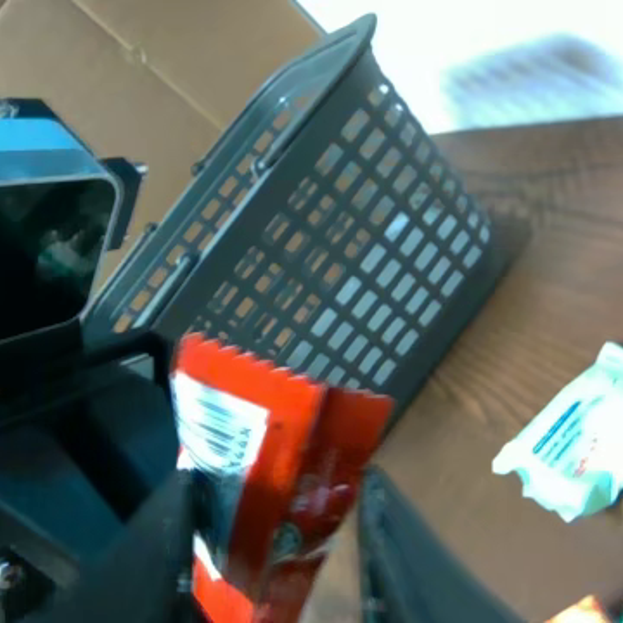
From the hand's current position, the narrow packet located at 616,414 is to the right.
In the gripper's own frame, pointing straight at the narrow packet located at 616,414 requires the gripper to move down.
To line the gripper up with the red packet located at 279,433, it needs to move 0.2cm right.
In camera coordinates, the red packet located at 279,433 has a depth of 8.3cm.
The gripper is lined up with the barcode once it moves 0.7cm left and 1.8cm up.
